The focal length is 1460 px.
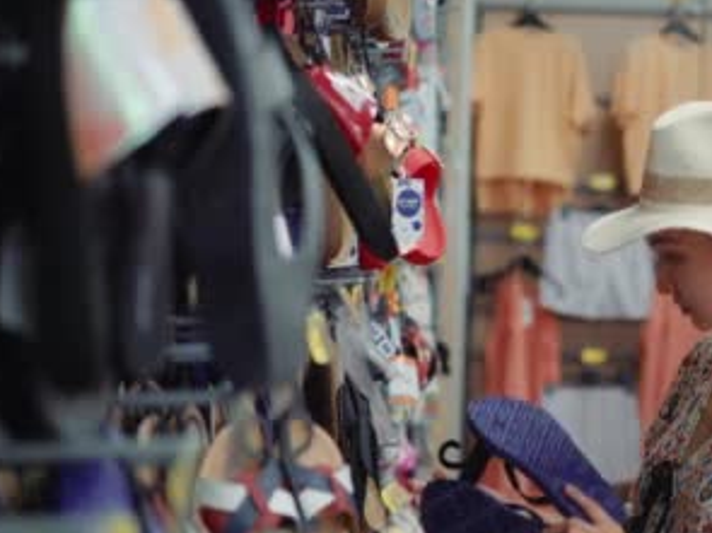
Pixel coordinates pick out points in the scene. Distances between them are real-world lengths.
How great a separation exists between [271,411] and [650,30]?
5.41 meters

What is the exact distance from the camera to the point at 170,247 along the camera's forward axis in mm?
921

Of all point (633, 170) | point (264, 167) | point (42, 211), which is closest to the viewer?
point (42, 211)

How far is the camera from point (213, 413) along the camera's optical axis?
1562 millimetres

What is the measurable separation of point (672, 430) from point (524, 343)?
422 centimetres

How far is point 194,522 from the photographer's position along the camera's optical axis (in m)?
1.32

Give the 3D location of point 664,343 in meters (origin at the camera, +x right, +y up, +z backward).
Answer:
(1.29, -0.32, -6.06)

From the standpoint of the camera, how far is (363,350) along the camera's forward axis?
6.75 feet

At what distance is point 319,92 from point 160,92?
0.66 meters

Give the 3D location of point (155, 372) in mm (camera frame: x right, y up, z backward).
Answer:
(-196, -105, -1460)

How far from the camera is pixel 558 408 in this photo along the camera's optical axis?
6.25 m

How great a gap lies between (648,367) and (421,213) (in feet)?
13.7

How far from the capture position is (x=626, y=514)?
2.04m

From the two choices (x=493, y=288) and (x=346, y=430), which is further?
(x=493, y=288)

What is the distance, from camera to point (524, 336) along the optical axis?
6296mm

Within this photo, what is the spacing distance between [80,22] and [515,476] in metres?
1.38

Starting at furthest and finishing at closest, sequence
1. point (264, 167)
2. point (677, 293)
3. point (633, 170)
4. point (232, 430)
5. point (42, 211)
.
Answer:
1. point (633, 170)
2. point (677, 293)
3. point (232, 430)
4. point (264, 167)
5. point (42, 211)

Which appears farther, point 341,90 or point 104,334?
point 341,90

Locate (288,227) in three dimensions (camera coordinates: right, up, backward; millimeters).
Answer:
(-63, 36, -1379)

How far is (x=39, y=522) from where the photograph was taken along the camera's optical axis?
755 millimetres

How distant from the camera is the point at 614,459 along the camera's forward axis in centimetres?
628

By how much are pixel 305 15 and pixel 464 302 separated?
12.8 ft

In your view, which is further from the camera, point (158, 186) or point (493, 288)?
point (493, 288)
